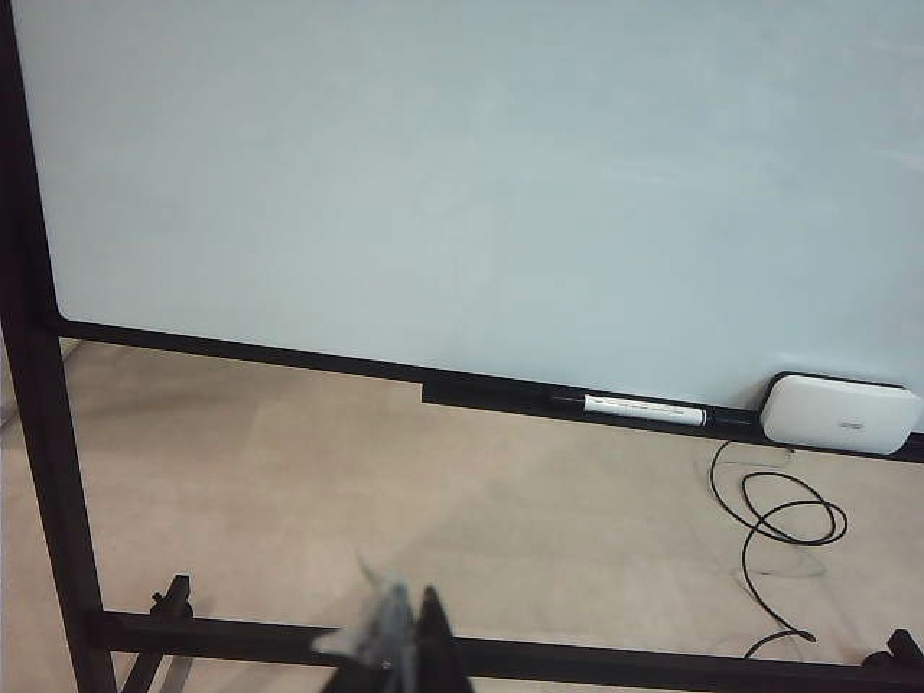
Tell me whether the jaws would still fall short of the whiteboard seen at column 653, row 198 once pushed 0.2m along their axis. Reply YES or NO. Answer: YES
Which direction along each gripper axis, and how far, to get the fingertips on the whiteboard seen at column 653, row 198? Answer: Right: 13.9cm, down: 6.1cm and forward: 42.2cm
